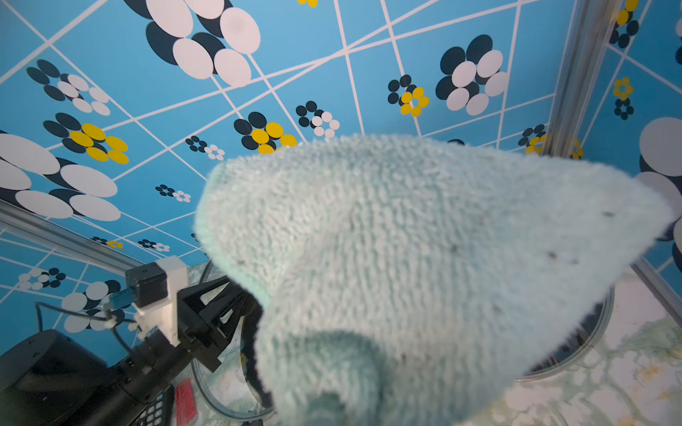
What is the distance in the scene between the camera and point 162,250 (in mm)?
721

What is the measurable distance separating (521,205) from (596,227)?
0.067 ft

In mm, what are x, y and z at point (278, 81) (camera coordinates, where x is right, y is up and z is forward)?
(-132, 208, 414)

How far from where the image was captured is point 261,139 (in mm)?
491

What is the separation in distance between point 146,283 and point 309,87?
0.355m

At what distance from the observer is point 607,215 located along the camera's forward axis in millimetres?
65

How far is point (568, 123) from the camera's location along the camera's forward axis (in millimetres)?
472

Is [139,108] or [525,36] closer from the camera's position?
[525,36]

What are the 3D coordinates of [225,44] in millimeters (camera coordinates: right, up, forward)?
(-202, 239, 370)

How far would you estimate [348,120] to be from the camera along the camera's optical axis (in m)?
0.474

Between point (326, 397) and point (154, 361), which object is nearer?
point (326, 397)

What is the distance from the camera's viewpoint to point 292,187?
0.067 metres

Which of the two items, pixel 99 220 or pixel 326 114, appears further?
pixel 99 220

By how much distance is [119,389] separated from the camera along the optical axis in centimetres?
24.6

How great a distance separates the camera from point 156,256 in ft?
2.434

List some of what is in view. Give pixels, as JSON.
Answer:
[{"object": "cloth", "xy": [406, 258]}]

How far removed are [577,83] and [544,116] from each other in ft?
0.253

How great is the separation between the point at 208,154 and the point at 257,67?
217mm
